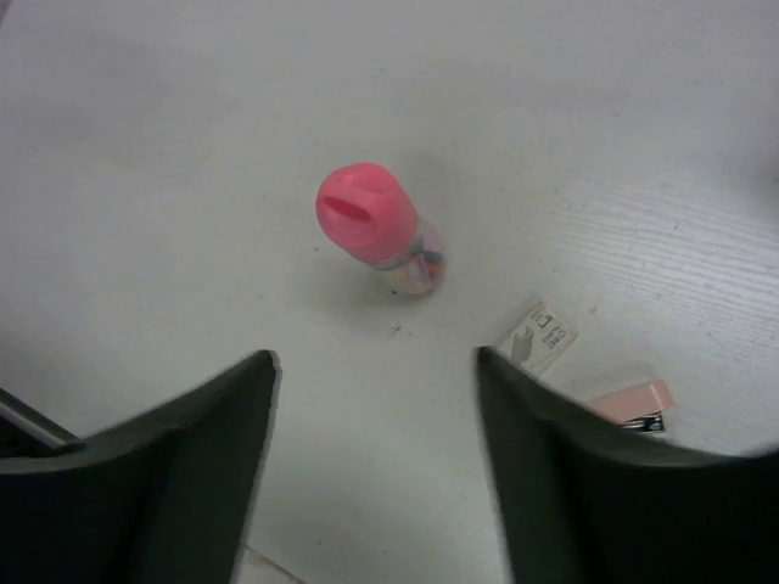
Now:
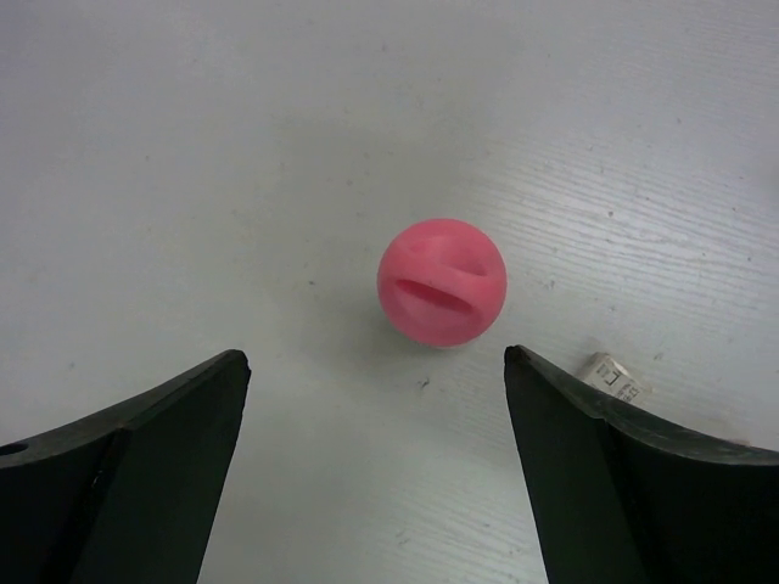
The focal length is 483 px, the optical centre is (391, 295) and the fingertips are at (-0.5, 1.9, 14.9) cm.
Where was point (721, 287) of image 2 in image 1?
[650, 251]
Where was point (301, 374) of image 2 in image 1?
[304, 319]
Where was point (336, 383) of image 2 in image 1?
[330, 327]
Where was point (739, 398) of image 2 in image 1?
[663, 347]
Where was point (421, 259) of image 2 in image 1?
[340, 184]
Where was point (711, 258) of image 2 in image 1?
[641, 227]
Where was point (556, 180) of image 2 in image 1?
[511, 166]
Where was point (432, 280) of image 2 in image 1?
[343, 197]
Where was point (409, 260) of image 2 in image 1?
[332, 185]
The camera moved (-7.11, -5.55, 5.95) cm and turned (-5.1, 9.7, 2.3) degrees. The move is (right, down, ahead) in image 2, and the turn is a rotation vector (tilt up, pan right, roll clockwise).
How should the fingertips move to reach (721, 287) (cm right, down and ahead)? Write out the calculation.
Same point in image 1: (650, 251)
Lens distortion: small
Corrected for the turn = (650, 251) rotated by (5.1, -9.7, -2.3) degrees = (552, 204)
Disparity in x = 552 - 721 = -169 px
Pixels from centre = 552 - 391 = 161 px
Depth = (focal length * move right - pixels from centre * move ahead) / disparity = (483 * (-7.11) - 161 * 5.95) / (-169) = (-3434.13 - 957.95) / (-169) = -4392.08 / (-169) = 26.0 cm
Right of the camera: about 18.0 cm
Down from the camera: about -0.4 cm
From the fingertips = (right, down, depth) - fingertips = (18.0, -0.4, 26.0) - (-0.5, 1.9, 14.9) = (18.5, -2.3, 11.1) cm
Would closing now pinch that exact spot? no
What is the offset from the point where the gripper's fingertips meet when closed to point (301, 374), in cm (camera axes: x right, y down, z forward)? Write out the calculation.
Same point in image 1: (304, 319)
Lens distortion: small
Corrected for the turn = (304, 319) rotated by (5.1, -9.7, -2.3) degrees = (216, 281)
Disparity in y = 281 - 374 = -93 px
Pixels from centre = 281 - 295 = -14 px
Depth = (focal length * move down - pixels from centre * move ahead) / disparity = (483 * (-5.55) - (-14) * 5.95) / (-93) = (-2680.65 - (-83.3)) / (-93) = -2597.35 / (-93) = 27.9 cm
Right of the camera = (x - centre x) * depth / focal length = (301 - 391) * 27.9 / 483 = -5.2 cm
Down from the camera = (y - centre y) * depth / focal length = (374 - 295) * 27.9 / 483 = 4.6 cm
From the fingertips = (right, down, depth) - fingertips = (-5.2, 4.6, 27.9) - (-0.5, 1.9, 14.9) = (-4.7, 2.7, 13.0) cm
Would closing now pinch that exact spot? no
